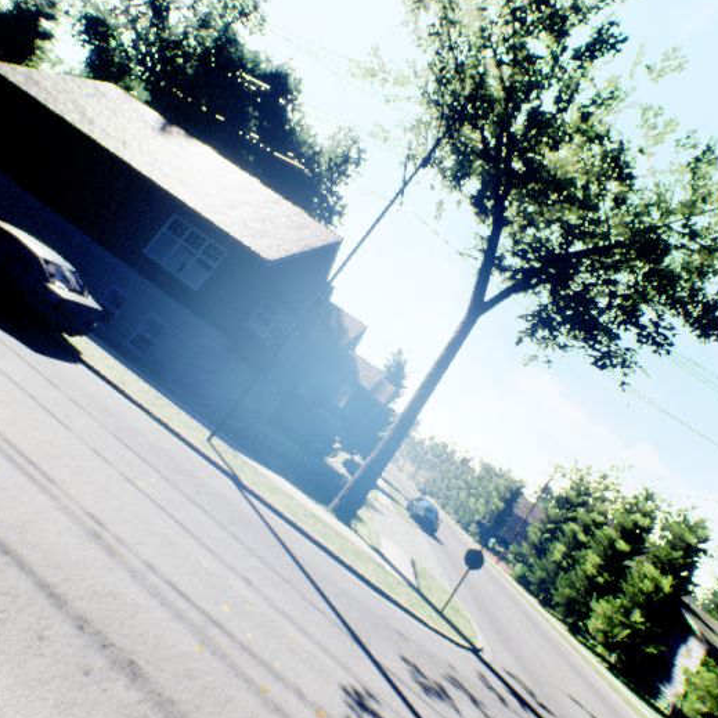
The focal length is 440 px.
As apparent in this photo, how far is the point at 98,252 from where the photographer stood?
1853 centimetres

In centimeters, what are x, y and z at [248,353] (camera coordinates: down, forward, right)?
(-22, 2060, -509)

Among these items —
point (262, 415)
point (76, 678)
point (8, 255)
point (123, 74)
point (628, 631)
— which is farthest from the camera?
point (123, 74)

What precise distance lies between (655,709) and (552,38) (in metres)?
32.2

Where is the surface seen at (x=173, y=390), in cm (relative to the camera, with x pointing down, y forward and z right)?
(112, 1532, -633)

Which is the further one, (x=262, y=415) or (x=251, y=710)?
(x=262, y=415)

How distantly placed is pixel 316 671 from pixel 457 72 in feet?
58.5

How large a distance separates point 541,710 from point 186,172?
919 inches

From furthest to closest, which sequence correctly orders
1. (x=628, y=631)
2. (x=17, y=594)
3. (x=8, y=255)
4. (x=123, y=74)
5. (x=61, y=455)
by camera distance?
(x=123, y=74) > (x=628, y=631) > (x=8, y=255) > (x=61, y=455) > (x=17, y=594)

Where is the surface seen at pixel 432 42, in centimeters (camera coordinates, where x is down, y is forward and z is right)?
(-1315, 1864, 307)

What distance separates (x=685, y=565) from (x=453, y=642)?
2421cm

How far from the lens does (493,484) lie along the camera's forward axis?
231 ft

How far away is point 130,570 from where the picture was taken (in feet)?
15.1

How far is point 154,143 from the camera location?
22.0m

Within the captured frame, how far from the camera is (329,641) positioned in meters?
6.03

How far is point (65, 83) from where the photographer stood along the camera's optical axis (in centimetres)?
2267

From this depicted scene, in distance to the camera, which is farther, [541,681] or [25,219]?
[25,219]

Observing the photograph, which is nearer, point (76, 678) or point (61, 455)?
point (76, 678)

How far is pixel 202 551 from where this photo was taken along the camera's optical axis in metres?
6.02

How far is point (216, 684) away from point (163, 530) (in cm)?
242

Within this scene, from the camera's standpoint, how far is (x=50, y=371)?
873cm

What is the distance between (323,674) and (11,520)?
370 centimetres

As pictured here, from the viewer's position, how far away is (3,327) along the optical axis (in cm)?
935
